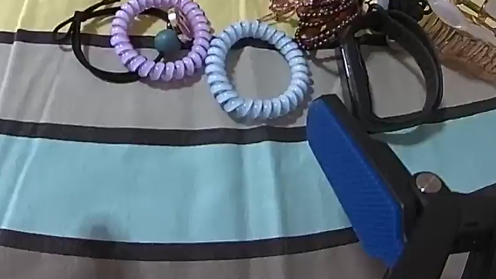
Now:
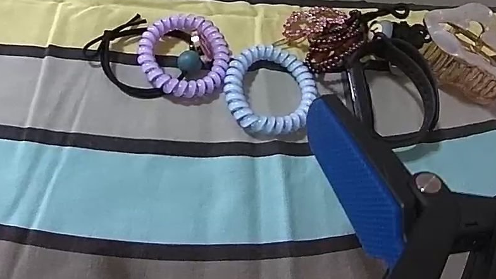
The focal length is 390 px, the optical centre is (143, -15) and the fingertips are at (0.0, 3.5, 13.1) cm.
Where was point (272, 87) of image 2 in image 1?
[259, 67]
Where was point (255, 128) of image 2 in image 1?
[240, 112]
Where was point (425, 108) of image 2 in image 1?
[427, 85]
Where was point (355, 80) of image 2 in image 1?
[350, 57]
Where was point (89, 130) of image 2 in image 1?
[60, 120]
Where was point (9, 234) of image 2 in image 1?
out of view
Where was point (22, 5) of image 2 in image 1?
out of view
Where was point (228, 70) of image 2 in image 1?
[209, 49]
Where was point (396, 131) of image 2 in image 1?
[397, 111]
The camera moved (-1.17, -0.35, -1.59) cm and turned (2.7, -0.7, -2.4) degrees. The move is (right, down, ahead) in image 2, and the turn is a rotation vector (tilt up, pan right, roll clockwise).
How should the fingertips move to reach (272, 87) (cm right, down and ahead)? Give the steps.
In image 1: (259, 67)
Lens distortion: too large to triangulate
Depth: about 19.8 cm
Right of the camera: about 7.0 cm
Down from the camera: about 5.5 cm
From the fingertips = (right, down, depth) - fingertips = (7.0, 5.5, 19.8) - (0.0, 3.5, 13.1) = (7.0, 2.0, 6.7) cm
Between the fingers? no
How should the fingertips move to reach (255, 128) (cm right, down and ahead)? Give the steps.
In image 1: (240, 112)
Lens distortion: too large to triangulate
Depth: about 17.6 cm
Right of the camera: about 5.4 cm
Down from the camera: about 7.0 cm
From the fingertips = (right, down, depth) - fingertips = (5.4, 7.0, 17.6) - (0.0, 3.5, 13.1) = (5.4, 3.5, 4.5) cm
Between the fingers? no
